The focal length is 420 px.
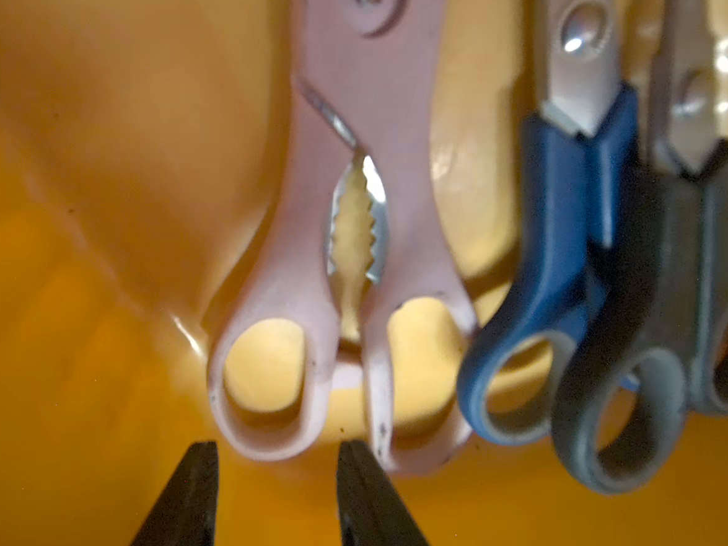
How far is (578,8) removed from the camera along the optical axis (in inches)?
3.15

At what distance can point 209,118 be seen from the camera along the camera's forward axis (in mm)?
78

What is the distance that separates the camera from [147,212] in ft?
0.28

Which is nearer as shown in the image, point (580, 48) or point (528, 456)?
point (580, 48)

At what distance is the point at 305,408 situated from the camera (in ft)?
0.38

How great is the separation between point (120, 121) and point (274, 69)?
0.107 feet

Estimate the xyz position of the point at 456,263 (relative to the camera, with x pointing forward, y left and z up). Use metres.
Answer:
(0.109, -0.021, 0.003)

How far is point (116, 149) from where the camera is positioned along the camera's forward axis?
0.08 m

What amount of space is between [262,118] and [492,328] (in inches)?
2.86

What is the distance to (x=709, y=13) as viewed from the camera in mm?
86

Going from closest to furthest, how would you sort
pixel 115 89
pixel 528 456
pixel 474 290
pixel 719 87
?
pixel 115 89 < pixel 719 87 < pixel 474 290 < pixel 528 456

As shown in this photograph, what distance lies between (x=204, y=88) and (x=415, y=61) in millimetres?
40

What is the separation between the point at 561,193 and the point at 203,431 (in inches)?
4.03

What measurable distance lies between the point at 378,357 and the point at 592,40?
76 millimetres

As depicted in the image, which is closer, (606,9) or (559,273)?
(606,9)

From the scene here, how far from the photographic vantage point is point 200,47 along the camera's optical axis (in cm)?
7.1

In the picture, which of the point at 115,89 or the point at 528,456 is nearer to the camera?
the point at 115,89

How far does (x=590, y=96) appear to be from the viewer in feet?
0.29

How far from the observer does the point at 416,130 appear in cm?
8.6

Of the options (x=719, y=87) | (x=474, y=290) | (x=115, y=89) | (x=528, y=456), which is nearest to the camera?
(x=115, y=89)

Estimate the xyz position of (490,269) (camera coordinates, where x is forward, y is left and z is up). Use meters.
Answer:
(0.113, -0.030, 0.001)

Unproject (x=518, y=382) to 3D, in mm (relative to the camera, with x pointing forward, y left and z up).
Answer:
(133, -41, -28)

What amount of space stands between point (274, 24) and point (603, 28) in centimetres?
5.9
